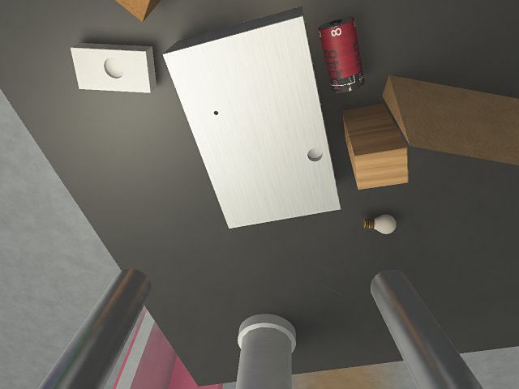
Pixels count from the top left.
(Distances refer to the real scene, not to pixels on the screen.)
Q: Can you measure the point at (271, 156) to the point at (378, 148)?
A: About 0.11 meters
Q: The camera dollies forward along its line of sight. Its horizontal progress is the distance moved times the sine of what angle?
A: About 33 degrees
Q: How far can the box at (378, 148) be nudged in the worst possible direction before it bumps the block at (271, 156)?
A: About 0.02 meters
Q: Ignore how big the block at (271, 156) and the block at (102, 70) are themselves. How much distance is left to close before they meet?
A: About 0.03 meters
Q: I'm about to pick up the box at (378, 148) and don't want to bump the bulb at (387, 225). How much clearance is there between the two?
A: About 0.10 meters
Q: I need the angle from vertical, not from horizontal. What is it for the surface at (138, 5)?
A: About 50 degrees
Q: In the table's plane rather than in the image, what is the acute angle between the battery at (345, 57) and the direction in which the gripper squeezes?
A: About 73 degrees
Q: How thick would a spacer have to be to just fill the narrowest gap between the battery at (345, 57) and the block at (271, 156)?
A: About 0.01 meters
